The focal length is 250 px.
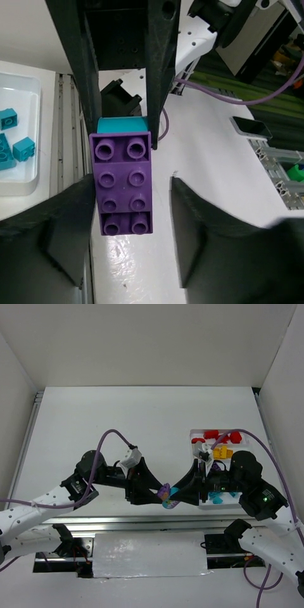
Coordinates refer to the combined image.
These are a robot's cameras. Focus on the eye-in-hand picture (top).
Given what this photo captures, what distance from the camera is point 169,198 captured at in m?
0.519

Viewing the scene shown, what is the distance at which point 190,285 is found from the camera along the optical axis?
0.273 ft

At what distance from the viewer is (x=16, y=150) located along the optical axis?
412 mm

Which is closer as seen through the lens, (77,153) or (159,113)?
(159,113)

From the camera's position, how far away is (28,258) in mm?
60

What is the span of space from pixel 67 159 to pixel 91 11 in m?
0.381

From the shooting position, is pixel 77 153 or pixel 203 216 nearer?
pixel 203 216

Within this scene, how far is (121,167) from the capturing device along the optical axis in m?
0.133

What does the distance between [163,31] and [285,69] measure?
15.777ft

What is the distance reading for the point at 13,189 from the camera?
0.374 m

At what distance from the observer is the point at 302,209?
0.670 metres

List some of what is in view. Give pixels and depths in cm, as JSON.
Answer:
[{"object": "purple lego", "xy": [125, 183], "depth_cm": 13.6}]

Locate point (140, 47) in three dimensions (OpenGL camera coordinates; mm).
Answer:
(-8, 77, -184)

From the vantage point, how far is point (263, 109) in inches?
121.12

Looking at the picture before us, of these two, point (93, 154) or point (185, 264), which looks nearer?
point (185, 264)

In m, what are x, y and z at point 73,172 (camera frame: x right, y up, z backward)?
(-0.155, -0.041, -0.485)

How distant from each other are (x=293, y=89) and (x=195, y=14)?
4285 mm

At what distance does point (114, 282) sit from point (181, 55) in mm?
385
